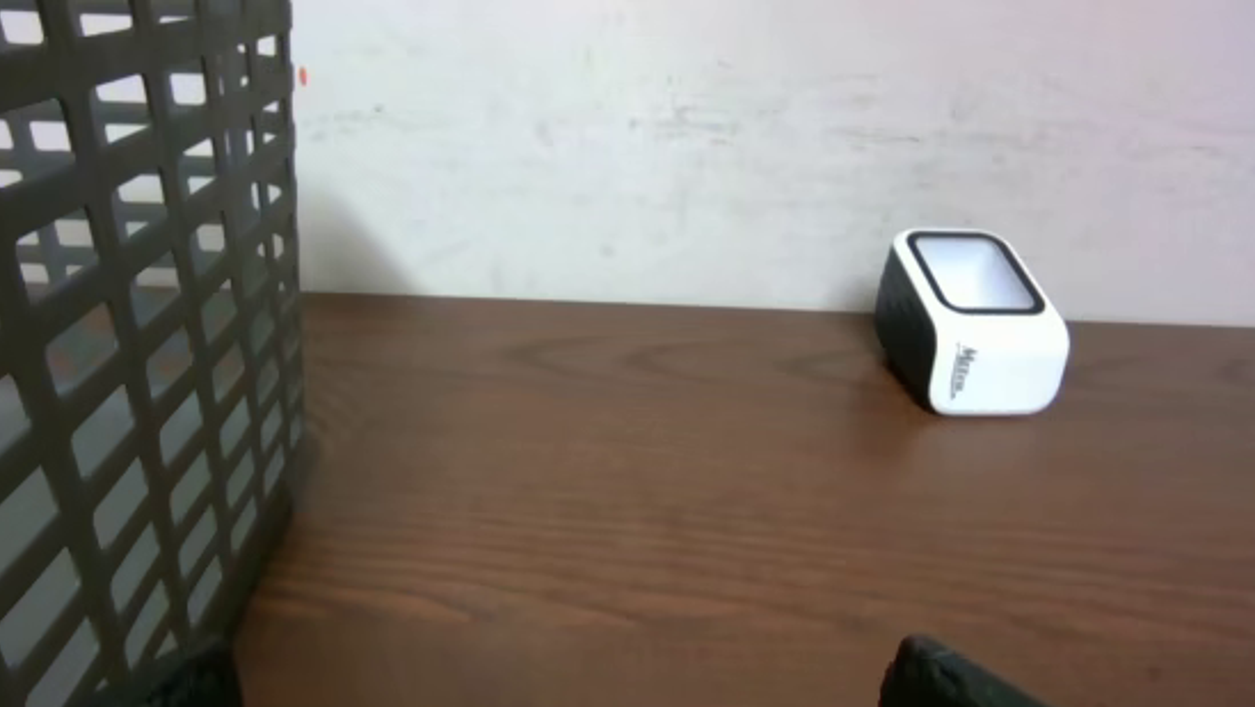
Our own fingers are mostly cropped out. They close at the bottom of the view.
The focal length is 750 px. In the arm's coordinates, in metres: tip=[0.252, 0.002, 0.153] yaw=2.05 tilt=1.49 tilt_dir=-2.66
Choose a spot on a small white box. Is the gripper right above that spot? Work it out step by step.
Small white box: at (968, 321)
Spot straight below the gripper: below the image
Offset right in the image ≈ 0.253 m
Offset up in the image ≈ 0.354 m
Image right, in the arm's axes = (cos(yaw), sin(yaw)) = (cos(2.05), sin(2.05)) = (-0.461, 0.887)
Image up, in the arm's axes = (-sin(yaw), cos(yaw)) = (-0.887, -0.461)
Move = offset right * image right + offset up * image up = 0.253 * (-0.461, 0.887) + 0.354 * (-0.887, -0.461) = (-0.431, 0.061) m
Goal = tip + move = (0.252, 0.002) + (-0.431, 0.061) = (-0.179, 0.063) m
Distance to move = sqrt((-0.431)^2 + 0.061^2) = 0.435 m
Lined up (within 0.02 m)? 0.435 >= 0.02, so no
